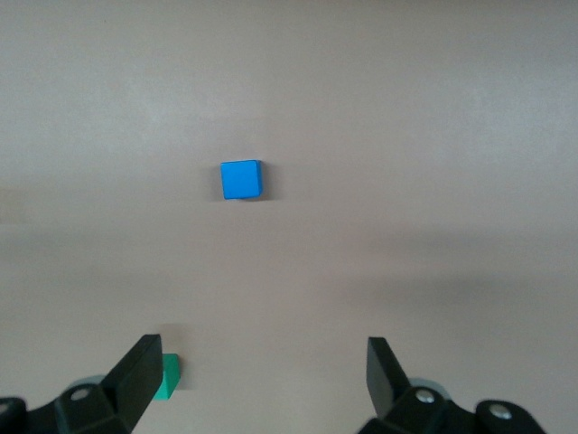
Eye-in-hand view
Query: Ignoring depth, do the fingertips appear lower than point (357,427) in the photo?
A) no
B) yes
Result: A) no
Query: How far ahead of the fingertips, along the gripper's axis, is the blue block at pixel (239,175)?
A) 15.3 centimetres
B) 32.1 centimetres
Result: B) 32.1 centimetres
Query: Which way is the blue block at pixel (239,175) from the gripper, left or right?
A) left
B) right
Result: A) left
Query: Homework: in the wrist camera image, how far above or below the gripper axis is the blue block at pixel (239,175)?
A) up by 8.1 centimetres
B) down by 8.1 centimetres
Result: A) up by 8.1 centimetres
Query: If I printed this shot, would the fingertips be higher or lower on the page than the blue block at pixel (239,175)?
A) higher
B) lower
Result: B) lower
